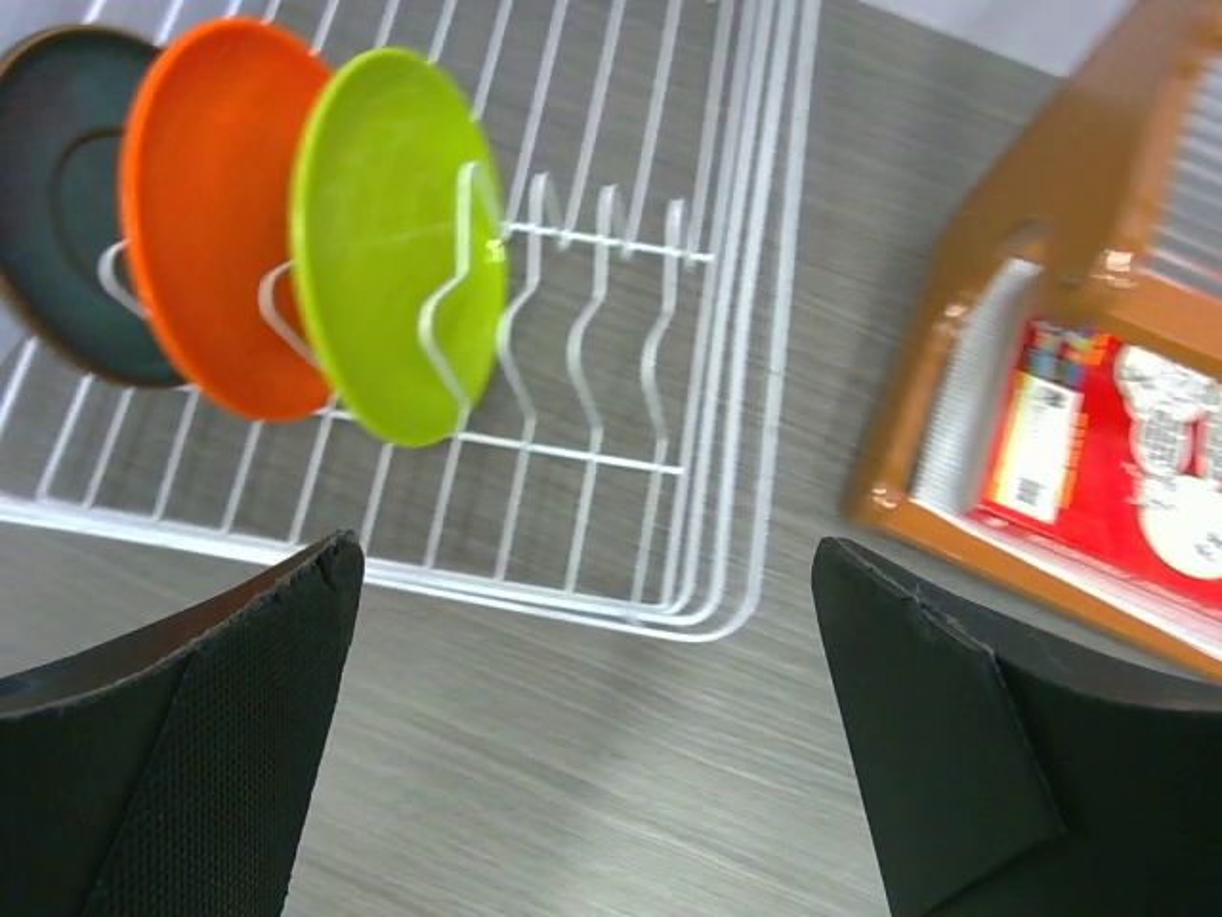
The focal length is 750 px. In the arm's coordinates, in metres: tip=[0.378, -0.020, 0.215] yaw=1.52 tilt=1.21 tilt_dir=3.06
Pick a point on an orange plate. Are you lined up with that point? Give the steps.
Orange plate: at (222, 104)
Spot straight below the gripper: (569, 644)
Offset right in the image ≈ -0.129 m
Offset up in the image ≈ 0.176 m
Image right, in the arm's axes = (cos(yaw), sin(yaw)) = (cos(1.52), sin(1.52)) = (0.051, 0.999)
Image up, in the arm's axes = (-sin(yaw), cos(yaw)) = (-0.999, 0.051)
Move = offset right * image right + offset up * image up = -0.129 * (0.051, 0.999) + 0.176 * (-0.999, 0.051) = (-0.182, -0.120) m
Target = tip + move = (0.378, -0.020) + (-0.182, -0.120) = (0.196, -0.140) m
Distance to move = sqrt((-0.182)^2 + (-0.120)^2) = 0.218 m
Lined up (within 0.02 m)? 0.218 >= 0.02, so no
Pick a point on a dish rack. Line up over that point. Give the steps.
Dish rack: at (600, 495)
Spot straight below the gripper: (569, 644)
Offset right in the image ≈ 0.014 m
Offset up in the image ≈ 0.068 m
Image right, in the arm's axes = (cos(yaw), sin(yaw)) = (cos(1.52), sin(1.52)) = (0.051, 0.999)
Image up, in the arm's axes = (-sin(yaw), cos(yaw)) = (-0.999, 0.051)
Move = offset right * image right + offset up * image up = 0.014 * (0.051, 0.999) + 0.068 * (-0.999, 0.051) = (-0.067, 0.017) m
Target = tip + move = (0.378, -0.020) + (-0.067, 0.017) = (0.311, -0.003) m
Distance to move = sqrt((-0.067)^2 + 0.017^2) = 0.069 m
Already lined up (within 0.02 m)? 0.069 >= 0.02, so no
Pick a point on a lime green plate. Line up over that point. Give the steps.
Lime green plate: at (392, 138)
Spot straight below the gripper: (569, 644)
Offset right in the image ≈ -0.071 m
Offset up in the image ≈ 0.174 m
Image right, in the arm's axes = (cos(yaw), sin(yaw)) = (cos(1.52), sin(1.52)) = (0.051, 0.999)
Image up, in the arm's axes = (-sin(yaw), cos(yaw)) = (-0.999, 0.051)
Move = offset right * image right + offset up * image up = -0.071 * (0.051, 0.999) + 0.174 * (-0.999, 0.051) = (-0.177, -0.062) m
Target = tip + move = (0.378, -0.020) + (-0.177, -0.062) = (0.201, -0.082) m
Distance to move = sqrt((-0.177)^2 + (-0.062)^2) = 0.188 m
Already lined up (within 0.02 m)? 0.188 >= 0.02, so no
